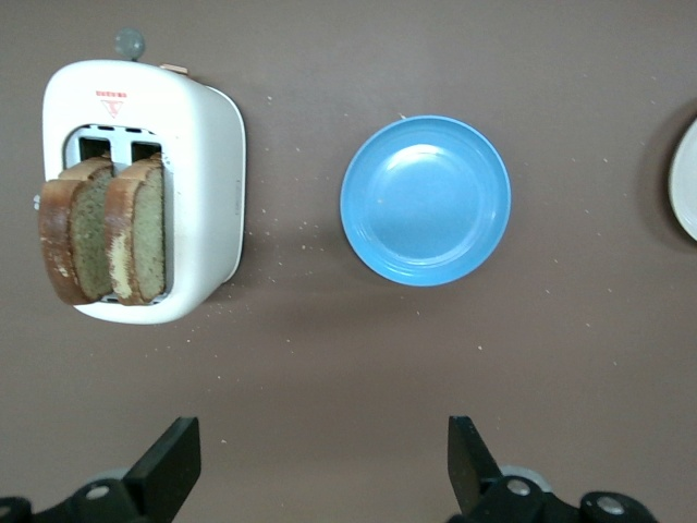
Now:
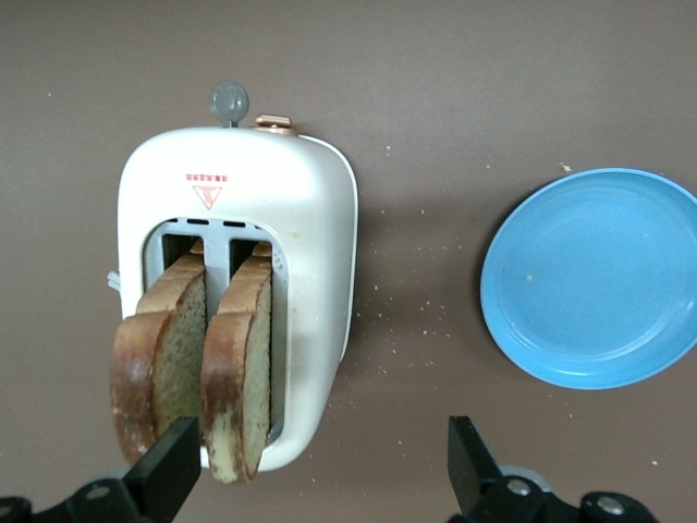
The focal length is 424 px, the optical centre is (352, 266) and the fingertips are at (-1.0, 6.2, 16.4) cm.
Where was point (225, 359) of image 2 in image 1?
[120, 201]
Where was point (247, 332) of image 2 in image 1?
[136, 189]
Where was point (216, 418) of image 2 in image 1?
[113, 240]
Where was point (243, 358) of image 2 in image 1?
[132, 202]
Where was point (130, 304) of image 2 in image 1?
[53, 176]
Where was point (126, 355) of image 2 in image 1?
[50, 202]
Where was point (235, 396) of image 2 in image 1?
[127, 225]
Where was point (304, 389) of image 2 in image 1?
[188, 255]
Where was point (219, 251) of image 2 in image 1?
[123, 151]
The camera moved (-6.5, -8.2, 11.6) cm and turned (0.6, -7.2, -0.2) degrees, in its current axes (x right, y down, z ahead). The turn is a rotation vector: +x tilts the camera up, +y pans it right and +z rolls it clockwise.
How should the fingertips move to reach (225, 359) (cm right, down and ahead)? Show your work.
Match in image 1: (120, 201)
Lens distortion: small
Without the rotation = (120, 201) rotated by (-0.6, 7.2, 0.2) degrees = (186, 208)
Disparity in y = 208 − 359 = -151 px
Pixels from centre = 208 − 266 = -58 px
Depth = (focal length × move down − pixels from centre × move ahead) ÷ disparity = (424 × (-8.2) − (-58) × 11.6) ÷ (-151) = (-3476.8 − (-672.8)) ÷ (-151) = -2804 ÷ (-151) = 18.6 cm
Right of the camera = (x − centre x) × depth ÷ focal length = (225 − 352) × 18.6 ÷ 424 = -5.6 cm
Down from the camera = (y − centre y) × depth ÷ focal length = (359 − 266) × 18.6 ÷ 424 = 4.1 cm
Offset = (right, down, depth) − fingertips = (-5.6, 4.1, 18.6) − (-1.0, 6.2, 16.4) = (-4.6, -2.1, 2.2) cm
Between the fingers? no
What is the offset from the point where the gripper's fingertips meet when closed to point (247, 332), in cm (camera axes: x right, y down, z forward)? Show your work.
Match in image 1: (136, 189)
Lens distortion: small
Without the rotation = (136, 189) rotated by (-0.6, 7.2, 0.2) degrees = (200, 197)
Disparity in y = 197 − 332 = -135 px
Pixels from centre = 197 − 266 = -69 px
Depth = (focal length × move down − pixels from centre × move ahead) ÷ disparity = (424 × (-8.2) − (-69) × 11.6) ÷ (-135) = (-3476.8 − (-800.4)) ÷ (-135) = -2676.4 ÷ (-135) = 19.8 cm
Right of the camera = (x − centre x) × depth ÷ focal length = (247 − 352) × 19.8 ÷ 424 = -4.9 cm
Down from the camera = (y − centre y) × depth ÷ focal length = (332 − 266) × 19.8 ÷ 424 = 3.1 cm
Offset = (right, down, depth) − fingertips = (-4.9, 3.1, 19.8) − (-1.0, 6.2, 16.4) = (-3.9, -3.1, 3.4) cm
Between the fingers? no
